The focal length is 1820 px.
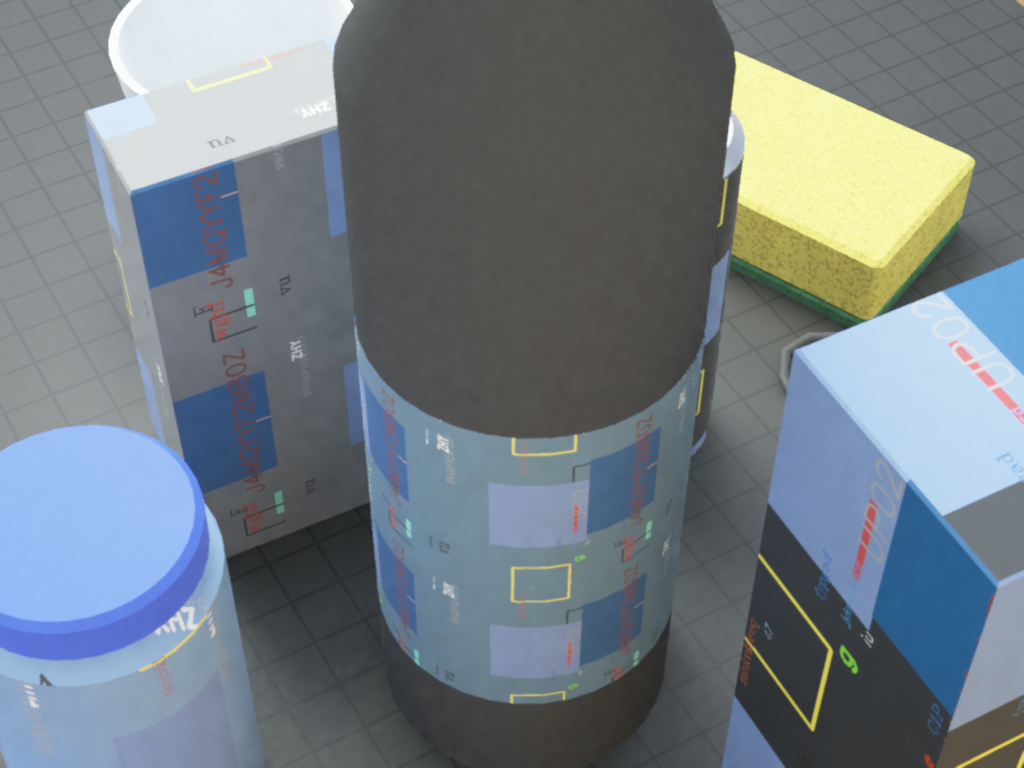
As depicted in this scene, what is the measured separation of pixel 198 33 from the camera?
0.670 m

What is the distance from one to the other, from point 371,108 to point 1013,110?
441 mm

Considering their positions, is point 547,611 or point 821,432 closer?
point 821,432

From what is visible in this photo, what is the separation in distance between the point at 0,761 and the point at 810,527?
10.36 inches

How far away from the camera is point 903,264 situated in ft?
2.153

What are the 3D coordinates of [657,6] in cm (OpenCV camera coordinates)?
(2.9, -7.6, 36.6)

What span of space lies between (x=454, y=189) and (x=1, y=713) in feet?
0.608

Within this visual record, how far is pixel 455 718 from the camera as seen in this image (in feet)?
1.727

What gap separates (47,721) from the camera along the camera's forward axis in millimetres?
442

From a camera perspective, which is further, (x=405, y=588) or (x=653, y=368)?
(x=405, y=588)

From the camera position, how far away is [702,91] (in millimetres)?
378

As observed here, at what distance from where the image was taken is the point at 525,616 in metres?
0.479

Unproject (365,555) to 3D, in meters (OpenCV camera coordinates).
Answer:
(-0.048, 0.056, 0.594)

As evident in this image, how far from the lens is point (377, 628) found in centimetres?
57.5

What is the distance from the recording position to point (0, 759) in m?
0.544

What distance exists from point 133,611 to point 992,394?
20.0cm

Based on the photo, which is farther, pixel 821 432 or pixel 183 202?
pixel 183 202

